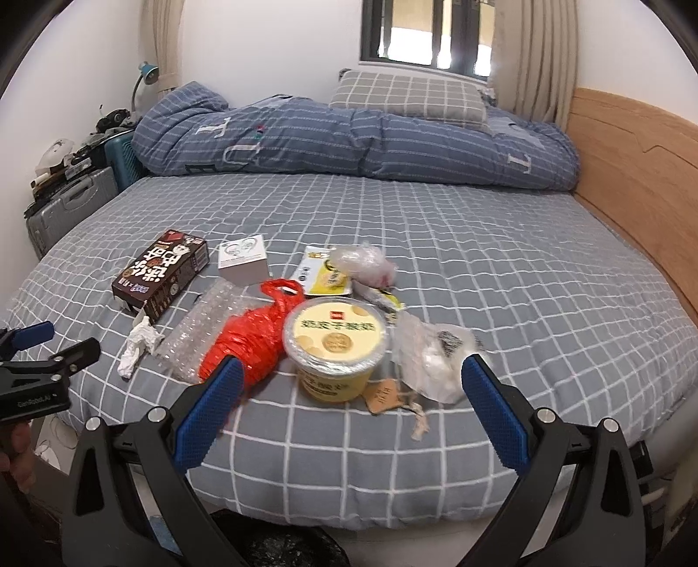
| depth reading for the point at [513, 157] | 0.770 m |
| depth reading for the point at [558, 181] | 0.849 m |
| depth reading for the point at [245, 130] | 0.751 m |
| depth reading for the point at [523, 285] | 0.393 m |
